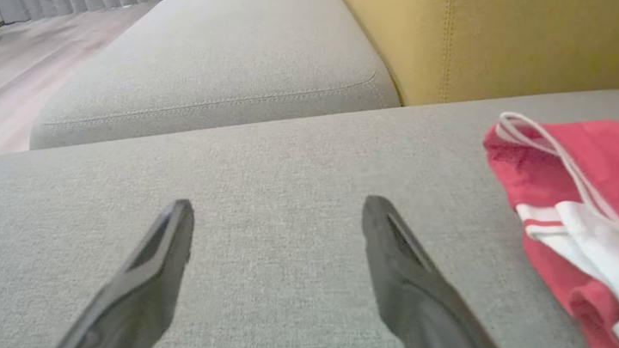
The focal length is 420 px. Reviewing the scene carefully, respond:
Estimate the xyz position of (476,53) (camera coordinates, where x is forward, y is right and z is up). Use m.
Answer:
(0.504, 0.191, 0.138)

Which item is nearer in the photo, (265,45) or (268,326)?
(268,326)

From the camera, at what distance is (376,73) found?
0.620 meters

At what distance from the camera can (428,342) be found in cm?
7.3

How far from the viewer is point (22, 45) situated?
270.1 centimetres

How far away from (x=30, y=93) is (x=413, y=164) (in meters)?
2.017

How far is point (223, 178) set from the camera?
311 millimetres

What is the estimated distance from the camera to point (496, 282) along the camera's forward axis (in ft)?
0.696

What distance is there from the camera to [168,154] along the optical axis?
368mm

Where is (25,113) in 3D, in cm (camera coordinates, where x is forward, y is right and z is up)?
(156.8, -111.7, 23.8)

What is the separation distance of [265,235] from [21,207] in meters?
0.203

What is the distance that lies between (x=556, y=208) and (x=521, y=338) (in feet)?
0.189

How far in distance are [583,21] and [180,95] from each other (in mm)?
491

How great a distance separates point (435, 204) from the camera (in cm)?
26.3

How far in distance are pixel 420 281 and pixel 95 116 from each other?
1.990 feet

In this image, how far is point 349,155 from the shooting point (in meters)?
0.326

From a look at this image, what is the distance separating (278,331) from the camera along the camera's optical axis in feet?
0.642

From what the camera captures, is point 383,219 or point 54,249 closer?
point 383,219

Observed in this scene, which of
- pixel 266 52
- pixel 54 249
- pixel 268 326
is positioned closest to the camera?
pixel 268 326

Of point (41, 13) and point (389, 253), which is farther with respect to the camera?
point (41, 13)

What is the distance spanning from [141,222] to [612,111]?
39.2 centimetres

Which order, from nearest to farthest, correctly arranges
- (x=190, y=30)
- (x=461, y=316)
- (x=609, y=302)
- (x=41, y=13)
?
(x=461, y=316) → (x=609, y=302) → (x=190, y=30) → (x=41, y=13)

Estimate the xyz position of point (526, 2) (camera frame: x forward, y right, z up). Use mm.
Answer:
(466, 229, 182)
